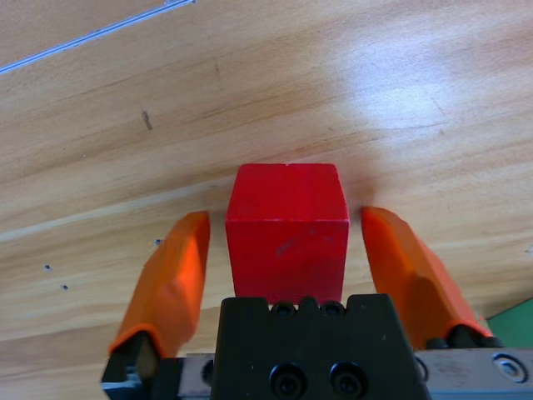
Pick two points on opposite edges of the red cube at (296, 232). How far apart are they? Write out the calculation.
True size: about 3.9 cm
Opposite edges: (226, 232), (348, 232)
Size in pixels = 348 - 226 = 122 px
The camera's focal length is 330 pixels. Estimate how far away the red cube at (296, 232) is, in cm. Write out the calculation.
Depth = focal length * true size / size in pixels = 330 * 3.9 / 122 = 10.5 cm
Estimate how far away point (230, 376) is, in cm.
6.2
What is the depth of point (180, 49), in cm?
11.6
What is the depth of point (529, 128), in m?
0.123
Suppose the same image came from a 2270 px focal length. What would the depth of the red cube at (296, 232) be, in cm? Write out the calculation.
Depth = focal length * true size / size in pixels = 2270 * 3.9 / 122 = 72.6 cm
